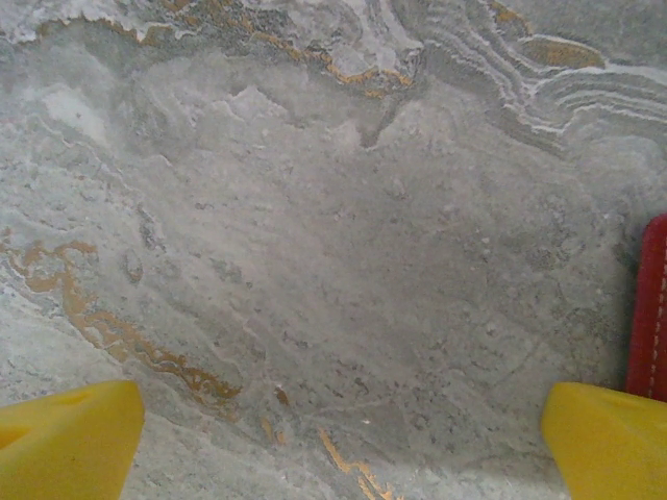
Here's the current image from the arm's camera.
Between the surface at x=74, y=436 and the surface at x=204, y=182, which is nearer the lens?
The surface at x=74, y=436.
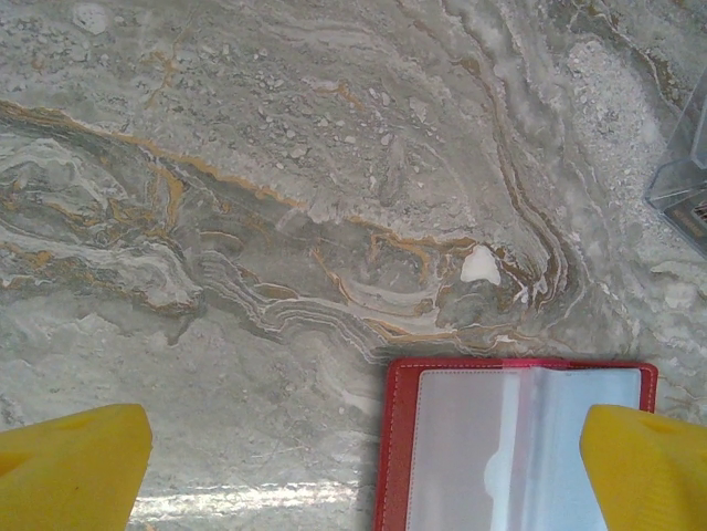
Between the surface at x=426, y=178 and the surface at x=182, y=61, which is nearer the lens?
The surface at x=182, y=61.
